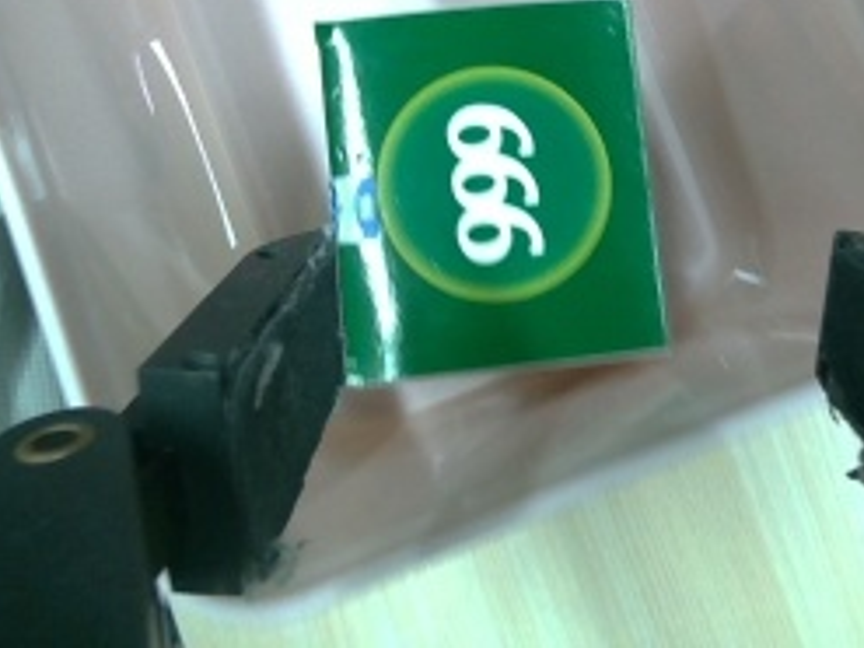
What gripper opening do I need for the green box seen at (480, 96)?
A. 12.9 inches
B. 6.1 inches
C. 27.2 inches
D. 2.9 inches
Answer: D. 2.9 inches
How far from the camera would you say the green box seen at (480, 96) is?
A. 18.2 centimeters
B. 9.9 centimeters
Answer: A. 18.2 centimeters
